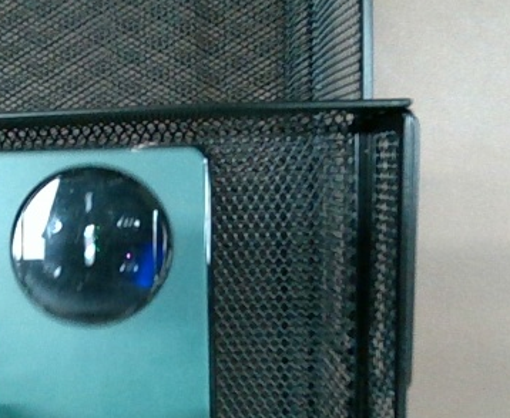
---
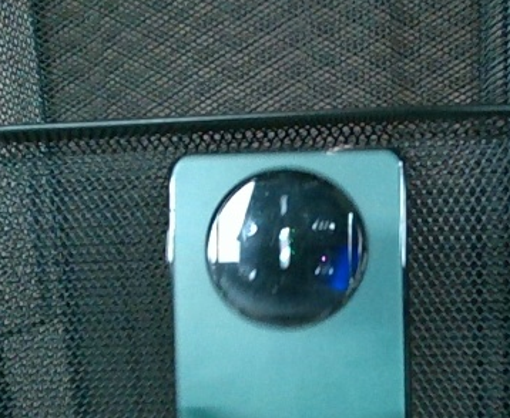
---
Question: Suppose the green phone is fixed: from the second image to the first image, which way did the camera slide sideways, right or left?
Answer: right

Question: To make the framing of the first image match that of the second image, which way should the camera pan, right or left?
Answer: left

